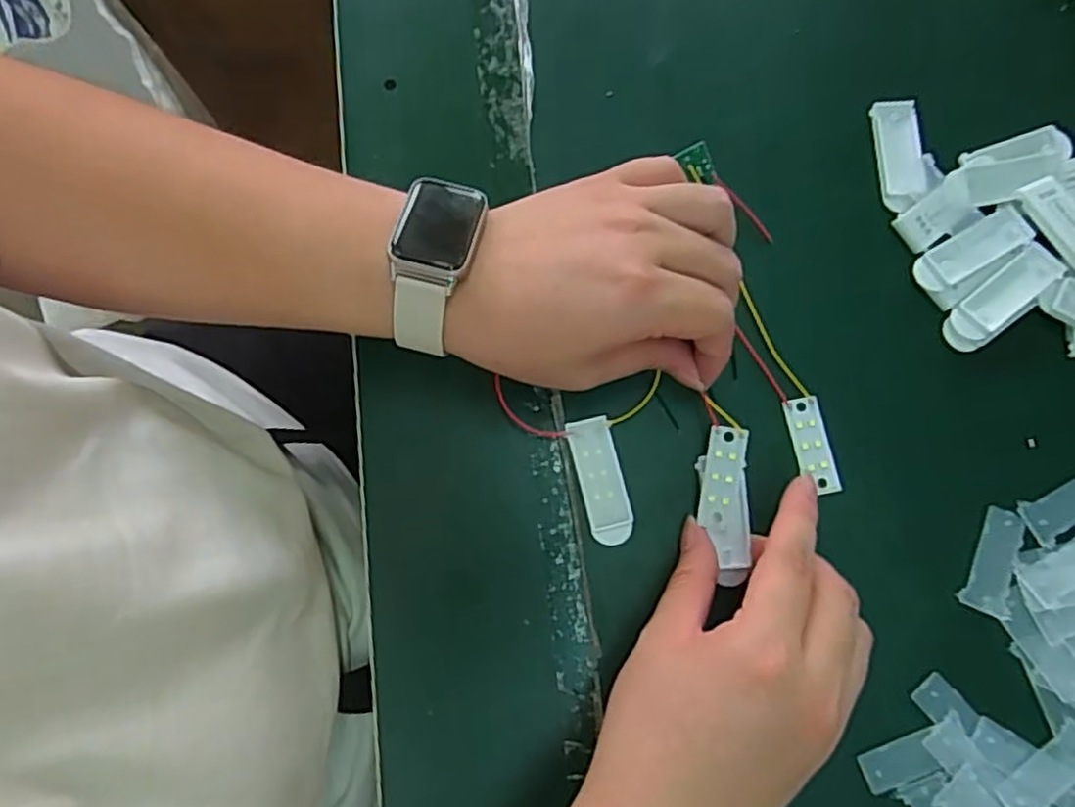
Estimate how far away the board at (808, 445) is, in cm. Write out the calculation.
Edges: (798, 398), (825, 495)
True span ~ 4.8 cm
Apparent span = sqrt((825 - 798)**2 + (495 - 398)**2) = 101 px
Focal length ~ 720 px
Distance = focal length * true span / apparent span = 720 * 4.8 / 101 = 34.2 cm
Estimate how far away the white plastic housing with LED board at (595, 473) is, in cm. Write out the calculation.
Edges: (585, 419), (617, 545)
True span ~ 6.1 cm
Apparent span = sqrt((617 - 585)**2 + (545 - 419)**2) = 130 px
Distance = focal length * true span / apparent span = 720 * 6.1 / 130 = 33.8 cm
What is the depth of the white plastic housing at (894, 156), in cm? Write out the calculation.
Edges: (885, 100), (902, 213)
True span ~ 5.7 cm
Apparent span = sqrt((902 - 885)**2 + (213 - 100)**2) = 114 px
Distance = focal length * true span / apparent span = 720 * 5.7 / 114 = 36.0 cm
